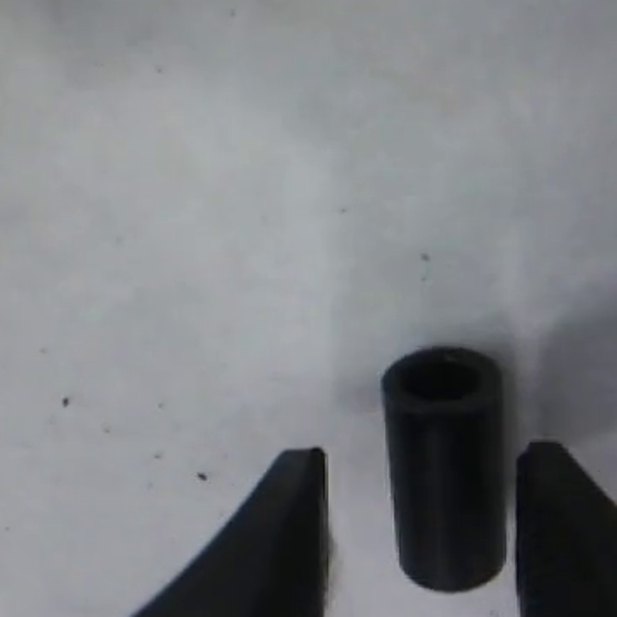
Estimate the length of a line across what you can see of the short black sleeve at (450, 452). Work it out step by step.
Actual size: about 3.8 cm
Opposite edges: (440, 345), (464, 590)
Size in pixels = sqrt((464 - 440)^2 + (590 - 345)^2) = 246 px
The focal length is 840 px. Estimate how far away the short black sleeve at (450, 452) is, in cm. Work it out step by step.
Distance from the camera = focal length * actual size / size in pixels = 840 * 3.8 / 246 = 13.0 cm
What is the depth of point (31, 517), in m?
0.167
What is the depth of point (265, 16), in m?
0.116
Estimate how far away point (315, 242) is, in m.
0.130
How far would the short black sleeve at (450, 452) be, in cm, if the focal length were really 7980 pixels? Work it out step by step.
Distance from the camera = focal length * actual size / size in pixels = 7980 * 3.8 / 246 = 123.3 cm
